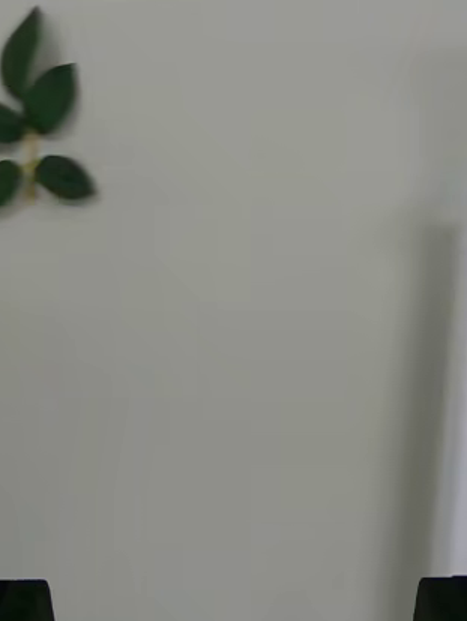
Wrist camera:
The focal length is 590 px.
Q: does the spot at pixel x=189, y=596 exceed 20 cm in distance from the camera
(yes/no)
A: Yes.
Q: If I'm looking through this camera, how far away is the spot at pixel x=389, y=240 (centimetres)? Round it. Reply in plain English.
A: The spot at pixel x=389, y=240 has a depth from the camera of 37 cm.
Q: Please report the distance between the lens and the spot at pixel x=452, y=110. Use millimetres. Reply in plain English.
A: The distance between the lens and the spot at pixel x=452, y=110 is 375 mm.
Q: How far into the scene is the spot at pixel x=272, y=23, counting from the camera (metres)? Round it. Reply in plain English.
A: Relative to the camera, the spot at pixel x=272, y=23 sits at a depth of 0.40 m.
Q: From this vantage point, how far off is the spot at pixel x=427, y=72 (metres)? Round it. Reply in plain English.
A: Along the camera's viewing axis, the spot at pixel x=427, y=72 is 0.38 m out.
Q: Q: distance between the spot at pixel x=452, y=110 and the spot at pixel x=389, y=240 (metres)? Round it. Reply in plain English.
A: The 3D distance between the spot at pixel x=452, y=110 and the spot at pixel x=389, y=240 comes to 0.10 m.
